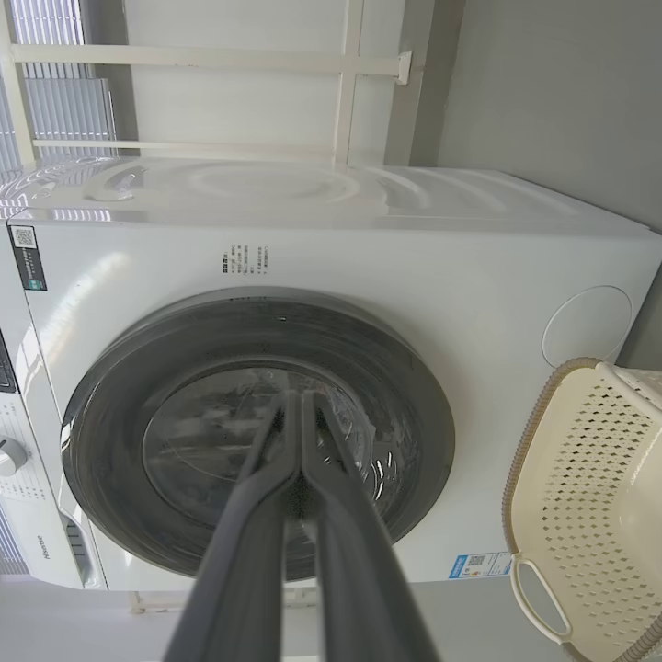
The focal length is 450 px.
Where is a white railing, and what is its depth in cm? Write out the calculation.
Pixel: (342, 62)
Opposite edges: (3, 81), (407, 81)
Apparent size = 407 - 3 = 404 px
True size ~ 86.3 cm
Distance = focal length * true size / apparent size = 450 * 86.3 / 404 = 96.1 cm
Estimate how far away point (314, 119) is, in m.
1.04
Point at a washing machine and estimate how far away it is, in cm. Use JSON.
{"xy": [150, 291], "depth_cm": 43.5}
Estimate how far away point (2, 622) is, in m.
1.51
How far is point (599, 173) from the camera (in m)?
0.54
